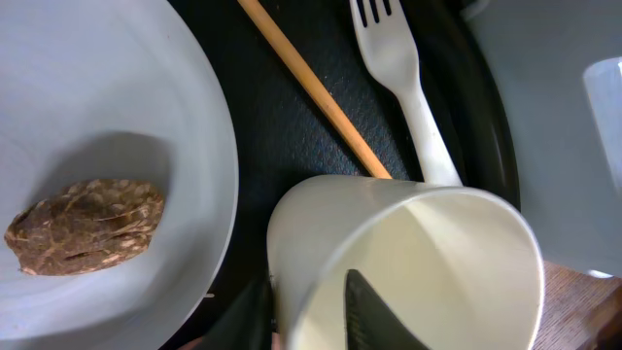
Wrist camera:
I want to know how far the spot at pixel 514,51 is from the camera. Use inches. Number only.
Answer:
5.4
Say the depth of the spot at pixel 519,141. Use inches. Number only.
Answer:
6.4
What's the camera's distance to the spot at pixel 599,254 (inches)? Number only.
Answer:
6.4
What depth does the camera see the spot at pixel 493,16 at (inches)? Number only.
Answer:
5.4
Relative to the camera, is the spot at pixel 104,259 nearer than the spot at pixel 232,241? Answer yes or no.
Answer:
Yes
Range to the spot at pixel 602,76 (inches)? Number only.
Answer:
4.6
Measure how far the spot at pixel 519,141 and the spot at pixel 104,259 are from each other. Use inches. Number only.
Answer:
7.7
What is the true 3D distance from the spot at pixel 514,51 to the spot at pixel 493,16 (inches)? Number only.
Answer:
0.7
